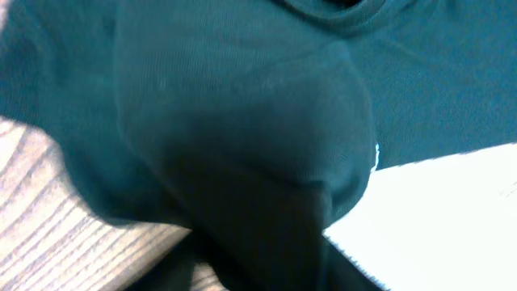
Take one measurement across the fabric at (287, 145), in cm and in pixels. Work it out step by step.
True size ≈ 26.3 cm
Opposite edges: (60, 145), (493, 145)
Apparent size = 493 - 60 = 433 px
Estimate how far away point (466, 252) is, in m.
0.17
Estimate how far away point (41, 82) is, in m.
0.14
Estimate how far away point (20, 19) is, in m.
0.14
